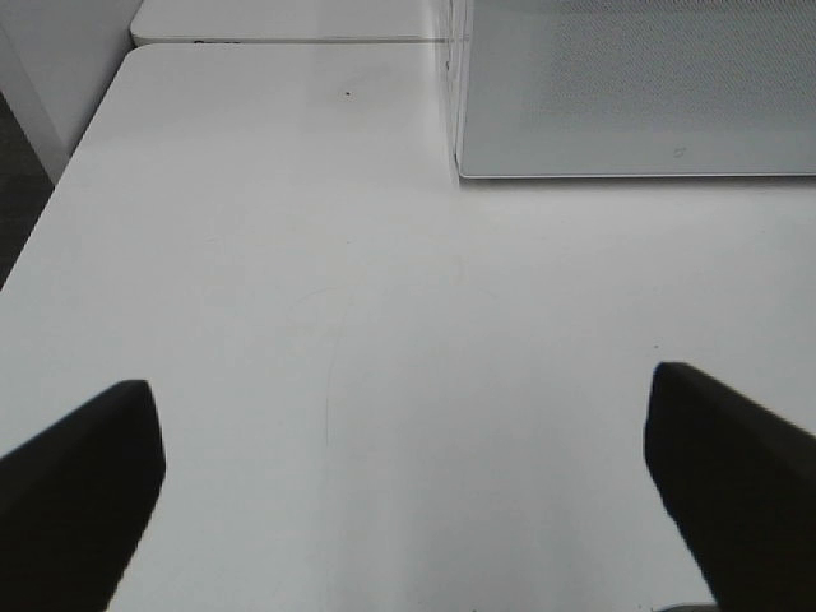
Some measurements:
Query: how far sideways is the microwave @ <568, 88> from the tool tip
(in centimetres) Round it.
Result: 12 cm right
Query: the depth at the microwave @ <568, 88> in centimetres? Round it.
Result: 46 cm
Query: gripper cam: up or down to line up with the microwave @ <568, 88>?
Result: Up
